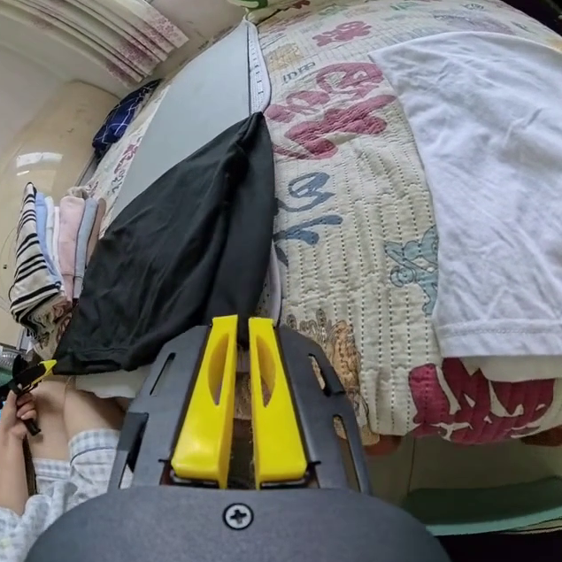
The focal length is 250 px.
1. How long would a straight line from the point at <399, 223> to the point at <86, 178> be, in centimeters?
180.8
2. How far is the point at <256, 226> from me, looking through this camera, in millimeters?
262
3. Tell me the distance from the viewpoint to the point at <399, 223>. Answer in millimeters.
209
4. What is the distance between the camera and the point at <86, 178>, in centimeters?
125.1
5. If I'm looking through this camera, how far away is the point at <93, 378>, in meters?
0.338
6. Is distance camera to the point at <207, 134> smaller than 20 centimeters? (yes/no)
no
